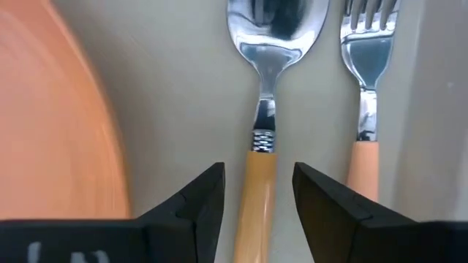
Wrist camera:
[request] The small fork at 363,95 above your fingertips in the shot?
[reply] Yes.
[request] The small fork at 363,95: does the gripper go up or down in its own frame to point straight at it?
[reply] Shift up.
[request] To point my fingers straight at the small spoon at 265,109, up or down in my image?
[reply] Go up.
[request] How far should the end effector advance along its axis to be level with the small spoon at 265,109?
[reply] 16 mm ahead.
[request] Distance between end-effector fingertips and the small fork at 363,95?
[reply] 64 mm.
